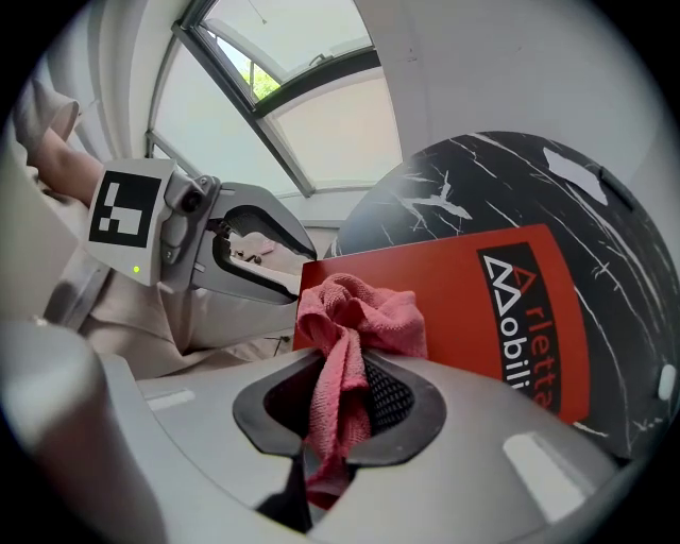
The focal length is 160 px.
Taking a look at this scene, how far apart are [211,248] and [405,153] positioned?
2.308ft

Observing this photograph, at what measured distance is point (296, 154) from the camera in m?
1.097

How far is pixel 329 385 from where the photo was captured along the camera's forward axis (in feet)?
0.214

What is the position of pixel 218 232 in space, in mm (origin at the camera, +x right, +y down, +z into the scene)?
(-116, -33, 129)

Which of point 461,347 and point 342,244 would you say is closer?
point 461,347

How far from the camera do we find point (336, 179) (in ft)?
4.062

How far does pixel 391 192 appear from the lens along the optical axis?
0.215 meters

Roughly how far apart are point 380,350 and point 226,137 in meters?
1.776

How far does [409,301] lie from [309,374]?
0.078 meters

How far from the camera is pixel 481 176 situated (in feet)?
0.549

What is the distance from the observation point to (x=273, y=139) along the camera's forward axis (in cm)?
92.3

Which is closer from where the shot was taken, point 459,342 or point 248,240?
point 459,342

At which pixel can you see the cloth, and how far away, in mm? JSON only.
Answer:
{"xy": [356, 315], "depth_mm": 105}

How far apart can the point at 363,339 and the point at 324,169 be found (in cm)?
136.2

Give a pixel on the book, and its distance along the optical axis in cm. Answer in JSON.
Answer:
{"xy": [468, 298], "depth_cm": 9.7}

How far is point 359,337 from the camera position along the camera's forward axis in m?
0.102

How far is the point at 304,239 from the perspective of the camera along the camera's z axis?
0.151 meters

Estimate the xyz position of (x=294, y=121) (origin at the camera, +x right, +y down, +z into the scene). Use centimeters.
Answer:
(-30.4, -95.3, 82.6)
